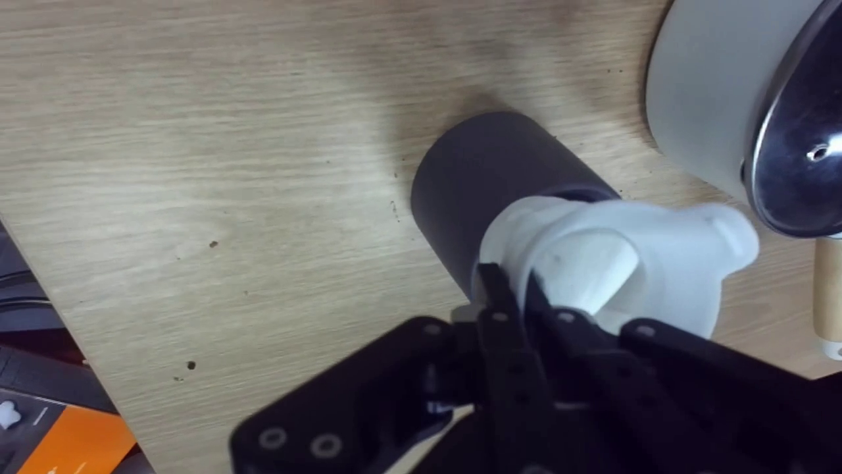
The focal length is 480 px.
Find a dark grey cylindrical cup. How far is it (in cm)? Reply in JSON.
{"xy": [495, 162], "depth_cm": 23.0}
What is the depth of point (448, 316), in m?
0.351
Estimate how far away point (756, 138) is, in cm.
21.6
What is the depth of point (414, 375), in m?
0.109
